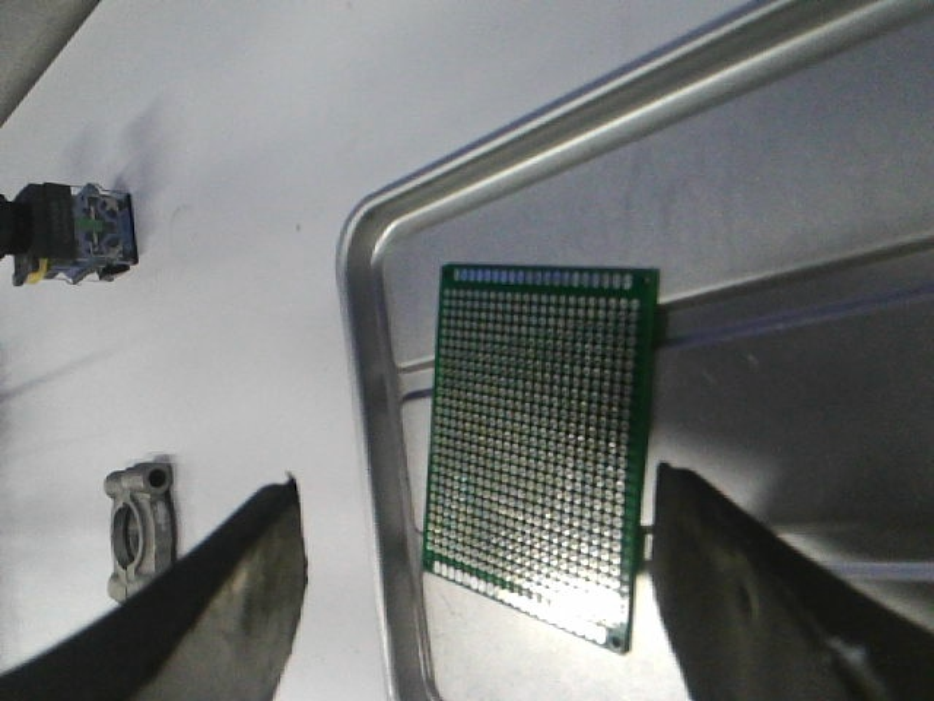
Operator: Is the grey clamp block at (140, 511) more or less of a hazard to an arm working on the left side of the view than to one on the right?
Robot: More.
Operator: If the gripper moved a little to the left in this view, would it get closer to the grey clamp block at (140, 511)?
Robot: Yes.
